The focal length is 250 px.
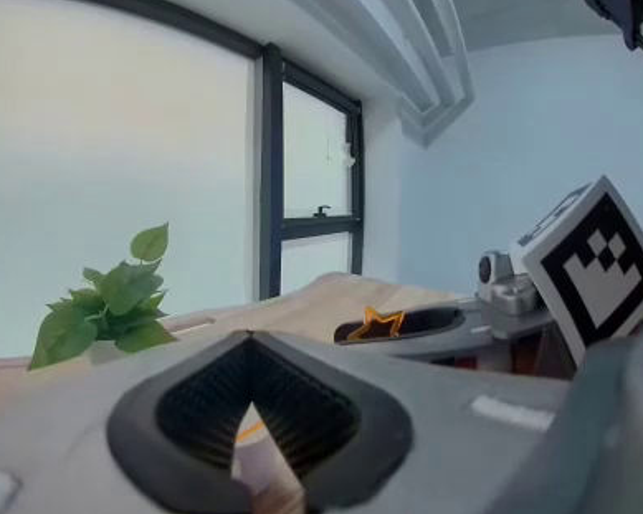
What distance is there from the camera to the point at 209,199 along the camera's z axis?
85.4 centimetres

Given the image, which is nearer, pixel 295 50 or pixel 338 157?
pixel 295 50

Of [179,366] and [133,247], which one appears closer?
[179,366]

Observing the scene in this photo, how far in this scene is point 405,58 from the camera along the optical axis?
1.369 meters

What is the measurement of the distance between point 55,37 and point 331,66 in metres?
1.253

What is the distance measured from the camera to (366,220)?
1.733m

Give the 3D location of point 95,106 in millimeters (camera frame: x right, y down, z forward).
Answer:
(-649, -433, 443)

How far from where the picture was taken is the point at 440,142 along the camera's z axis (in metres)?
2.216

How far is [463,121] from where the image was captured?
6.792 feet

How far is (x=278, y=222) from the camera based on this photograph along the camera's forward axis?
1049 millimetres

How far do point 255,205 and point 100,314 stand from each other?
0.871 m

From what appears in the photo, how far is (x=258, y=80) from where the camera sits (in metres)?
0.917

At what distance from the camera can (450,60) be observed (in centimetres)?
136.1

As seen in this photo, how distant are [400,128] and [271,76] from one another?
38.67 inches

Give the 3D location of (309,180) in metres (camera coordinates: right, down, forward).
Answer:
(-0.051, -0.406, 1.316)

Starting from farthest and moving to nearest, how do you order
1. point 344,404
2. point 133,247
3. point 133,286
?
point 133,247 → point 133,286 → point 344,404

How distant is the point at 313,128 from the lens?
128.1cm

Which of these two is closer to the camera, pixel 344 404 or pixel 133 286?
pixel 344 404

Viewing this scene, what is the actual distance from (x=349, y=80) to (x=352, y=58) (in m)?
0.242

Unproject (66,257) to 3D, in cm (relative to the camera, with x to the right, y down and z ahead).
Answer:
(-70.8, 3.9, 48.0)

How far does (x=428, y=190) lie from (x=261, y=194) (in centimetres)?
187.4

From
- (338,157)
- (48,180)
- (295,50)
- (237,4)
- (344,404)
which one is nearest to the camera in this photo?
(344,404)

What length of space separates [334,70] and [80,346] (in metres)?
1.520
